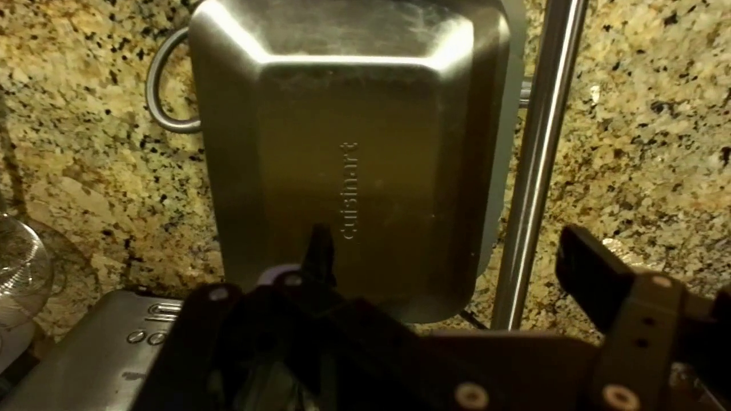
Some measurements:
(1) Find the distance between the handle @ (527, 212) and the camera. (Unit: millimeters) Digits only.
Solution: 254
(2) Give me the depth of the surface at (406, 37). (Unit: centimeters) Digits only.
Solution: 27.3
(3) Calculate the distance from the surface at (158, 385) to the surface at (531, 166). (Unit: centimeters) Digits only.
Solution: 22.1
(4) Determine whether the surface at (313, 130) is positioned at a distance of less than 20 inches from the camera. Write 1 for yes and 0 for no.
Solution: 1
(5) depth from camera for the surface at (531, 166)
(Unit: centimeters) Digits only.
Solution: 24.4
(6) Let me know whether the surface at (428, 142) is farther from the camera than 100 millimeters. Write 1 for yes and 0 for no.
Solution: 1
